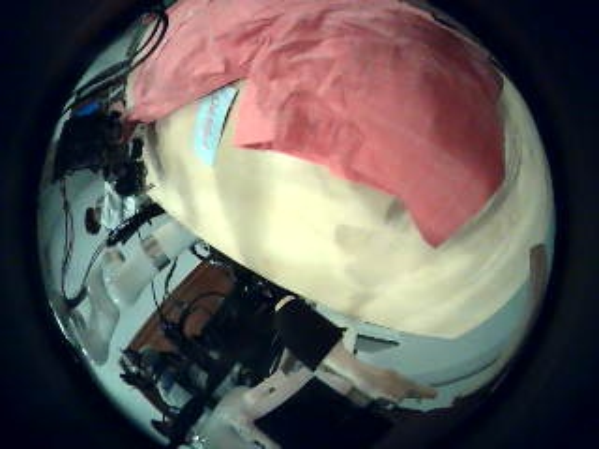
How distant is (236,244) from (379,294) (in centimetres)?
22.5

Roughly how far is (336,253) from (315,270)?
4.5 cm

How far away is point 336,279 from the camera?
0.558 ft

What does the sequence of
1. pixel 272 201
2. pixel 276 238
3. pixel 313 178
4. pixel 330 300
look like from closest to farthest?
1. pixel 313 178
2. pixel 272 201
3. pixel 276 238
4. pixel 330 300

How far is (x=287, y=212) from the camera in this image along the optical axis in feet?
0.469

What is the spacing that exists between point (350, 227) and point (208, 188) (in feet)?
0.610

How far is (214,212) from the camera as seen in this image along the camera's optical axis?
0.657 feet

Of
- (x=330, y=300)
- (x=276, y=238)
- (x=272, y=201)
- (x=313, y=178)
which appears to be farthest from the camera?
(x=330, y=300)

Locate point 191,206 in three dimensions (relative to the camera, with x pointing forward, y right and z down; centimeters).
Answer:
(22.6, -19.3, -2.6)

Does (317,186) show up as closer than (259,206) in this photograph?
Yes

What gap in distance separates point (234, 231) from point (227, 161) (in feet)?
0.343

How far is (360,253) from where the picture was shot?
133 millimetres

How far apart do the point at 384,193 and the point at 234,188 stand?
0.151 meters

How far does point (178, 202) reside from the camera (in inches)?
9.74

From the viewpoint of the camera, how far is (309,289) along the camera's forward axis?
20.7cm

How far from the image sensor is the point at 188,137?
0.461 ft

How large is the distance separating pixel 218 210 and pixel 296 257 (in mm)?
132

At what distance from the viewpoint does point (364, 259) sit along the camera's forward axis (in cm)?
13.5

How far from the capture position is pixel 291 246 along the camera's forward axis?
168mm

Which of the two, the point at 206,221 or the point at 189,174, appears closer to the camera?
the point at 189,174

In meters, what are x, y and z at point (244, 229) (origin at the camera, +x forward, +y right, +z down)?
(0.189, -0.071, 0.012)

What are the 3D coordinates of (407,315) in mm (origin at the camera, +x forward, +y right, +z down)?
(155, 176, 149)

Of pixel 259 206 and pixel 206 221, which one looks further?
pixel 206 221
